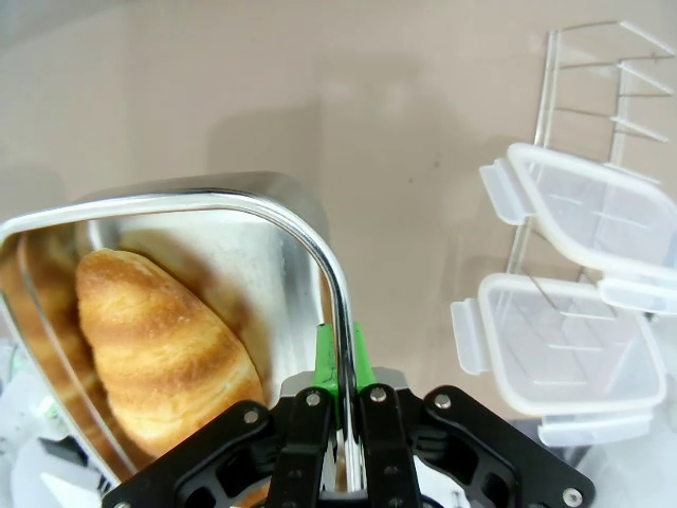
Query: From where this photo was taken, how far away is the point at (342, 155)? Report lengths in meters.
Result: 0.326 meters
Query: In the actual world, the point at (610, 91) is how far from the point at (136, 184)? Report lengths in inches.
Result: 18.8 inches
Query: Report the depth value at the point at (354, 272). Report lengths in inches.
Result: 14.5 inches
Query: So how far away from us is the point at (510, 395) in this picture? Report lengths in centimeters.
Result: 23.6 centimeters
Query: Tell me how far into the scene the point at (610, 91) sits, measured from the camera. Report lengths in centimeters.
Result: 27.8 centimeters
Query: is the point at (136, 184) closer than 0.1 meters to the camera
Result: nope
